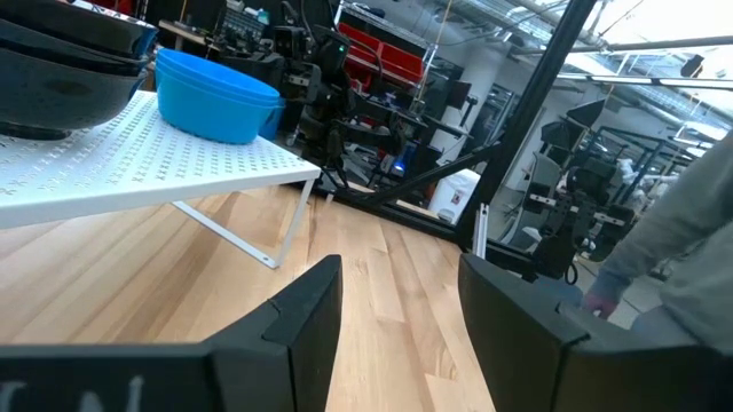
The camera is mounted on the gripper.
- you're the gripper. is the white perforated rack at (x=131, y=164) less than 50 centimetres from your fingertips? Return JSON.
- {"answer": true}
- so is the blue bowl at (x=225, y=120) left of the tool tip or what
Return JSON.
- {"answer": true}
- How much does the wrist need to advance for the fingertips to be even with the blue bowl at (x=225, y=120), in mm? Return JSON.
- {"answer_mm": 247}
